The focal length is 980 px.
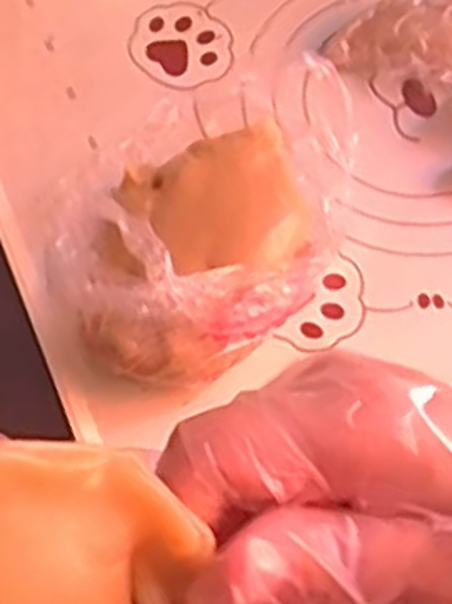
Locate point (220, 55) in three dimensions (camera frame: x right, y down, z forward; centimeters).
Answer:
(-0.4, -20.9, 82.1)

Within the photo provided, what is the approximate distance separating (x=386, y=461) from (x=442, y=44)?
643mm

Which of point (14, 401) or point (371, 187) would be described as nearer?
point (14, 401)

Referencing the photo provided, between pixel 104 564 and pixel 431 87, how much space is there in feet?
2.200

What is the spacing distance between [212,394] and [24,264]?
0.173 m

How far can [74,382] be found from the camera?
0.709 metres

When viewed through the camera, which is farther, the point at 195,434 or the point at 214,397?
the point at 214,397

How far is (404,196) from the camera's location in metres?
0.794

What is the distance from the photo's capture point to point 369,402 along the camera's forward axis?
0.228 meters

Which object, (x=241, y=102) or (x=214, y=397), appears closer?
(x=214, y=397)

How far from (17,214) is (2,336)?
100mm

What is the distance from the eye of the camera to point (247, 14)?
32.88 inches

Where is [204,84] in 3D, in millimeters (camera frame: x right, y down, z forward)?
(-18, -181, 804)

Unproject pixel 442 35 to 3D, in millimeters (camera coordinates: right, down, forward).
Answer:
(178, -219, 801)

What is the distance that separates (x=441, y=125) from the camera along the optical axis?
806mm

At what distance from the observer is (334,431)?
0.223 meters

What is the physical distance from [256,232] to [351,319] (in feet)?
0.361

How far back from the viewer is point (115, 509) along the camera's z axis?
0.676ft

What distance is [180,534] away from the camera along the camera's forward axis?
212 millimetres

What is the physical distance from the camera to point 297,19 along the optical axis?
838 millimetres

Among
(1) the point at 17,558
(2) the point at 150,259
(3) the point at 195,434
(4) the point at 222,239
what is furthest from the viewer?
(4) the point at 222,239

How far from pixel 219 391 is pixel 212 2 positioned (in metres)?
0.346

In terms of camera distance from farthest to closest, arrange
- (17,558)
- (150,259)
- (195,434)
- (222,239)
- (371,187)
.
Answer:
(371,187), (222,239), (150,259), (195,434), (17,558)
